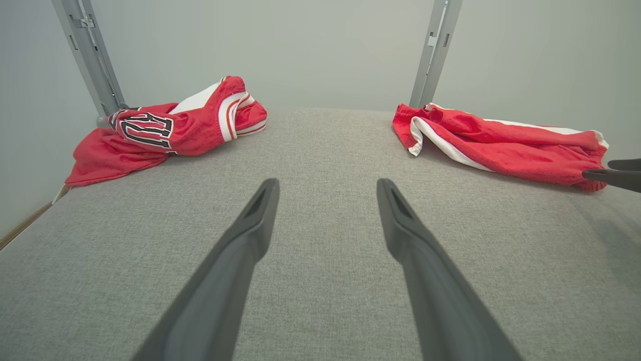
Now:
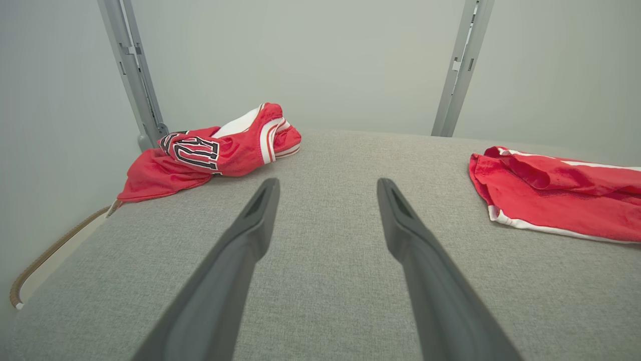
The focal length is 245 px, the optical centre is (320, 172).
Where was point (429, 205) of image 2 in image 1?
[396, 180]
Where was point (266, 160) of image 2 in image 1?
[226, 138]
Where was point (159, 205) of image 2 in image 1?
[108, 188]
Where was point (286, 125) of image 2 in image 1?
[250, 100]
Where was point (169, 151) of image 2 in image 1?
[117, 129]
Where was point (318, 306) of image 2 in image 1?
[275, 286]
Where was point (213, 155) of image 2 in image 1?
[165, 132]
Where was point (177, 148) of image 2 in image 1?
[124, 125]
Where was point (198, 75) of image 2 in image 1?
[160, 51]
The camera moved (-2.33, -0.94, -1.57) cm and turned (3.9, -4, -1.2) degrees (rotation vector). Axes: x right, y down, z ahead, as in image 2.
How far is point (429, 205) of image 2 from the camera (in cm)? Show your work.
Match in image 1: (396, 180)
Lens distortion: small
Without the rotation = (396, 180) rotated by (-3.9, 4, 1.2) degrees = (415, 199)
Disparity in x = 415 - 429 = -14 px
Pixels from centre = 415 - 320 = 95 px
Depth = (focal length * move right - pixels from centre * move ahead) / disparity = (245 * (-2.33) - 95 * (-1.57)) / (-14) = (-570.85 - (-149.15)) / (-14) = -421.7 / (-14) = 30.1 cm
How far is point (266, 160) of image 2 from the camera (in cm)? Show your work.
Match in image 1: (226, 138)
Lens distortion: small
Without the rotation = (226, 138) rotated by (-3.9, 4, 1.2) degrees = (246, 154)
Disparity in x = 246 - 266 = -20 px
Pixels from centre = 246 - 320 = -74 px
Depth = (focal length * move right - pixels from centre * move ahead) / disparity = (245 * (-2.33) - (-74) * (-1.57)) / (-20) = (-570.85 - 116.18) / (-20) = -687.03 / (-20) = 34.4 cm
